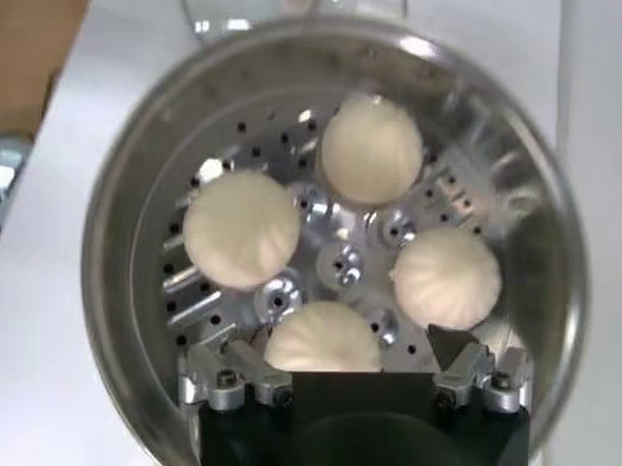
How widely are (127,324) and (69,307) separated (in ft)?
0.683

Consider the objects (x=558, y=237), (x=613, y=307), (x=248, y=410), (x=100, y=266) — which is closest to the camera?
(x=248, y=410)

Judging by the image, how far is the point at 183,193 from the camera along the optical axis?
0.290m

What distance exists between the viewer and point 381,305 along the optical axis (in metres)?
0.293

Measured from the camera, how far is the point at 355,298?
0.959 ft

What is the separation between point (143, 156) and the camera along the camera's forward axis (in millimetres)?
246

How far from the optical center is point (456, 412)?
5.57 inches

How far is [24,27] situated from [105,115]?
41.76 inches

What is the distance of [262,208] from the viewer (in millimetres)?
257

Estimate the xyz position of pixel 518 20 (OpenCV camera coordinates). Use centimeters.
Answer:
(29.1, -29.6, 56.3)

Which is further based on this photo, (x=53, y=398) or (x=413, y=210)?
(x=53, y=398)

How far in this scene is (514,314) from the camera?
0.932ft

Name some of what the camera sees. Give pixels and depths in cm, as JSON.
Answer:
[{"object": "perforated floor", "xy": [338, 262], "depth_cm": 29.6}]

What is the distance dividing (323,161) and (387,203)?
0.180ft

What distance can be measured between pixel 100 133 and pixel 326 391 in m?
0.400

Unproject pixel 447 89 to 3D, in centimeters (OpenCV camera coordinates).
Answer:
(9.5, -9.9, 28.1)

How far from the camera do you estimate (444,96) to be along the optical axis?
290 mm

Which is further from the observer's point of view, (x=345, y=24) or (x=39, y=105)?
(x=39, y=105)
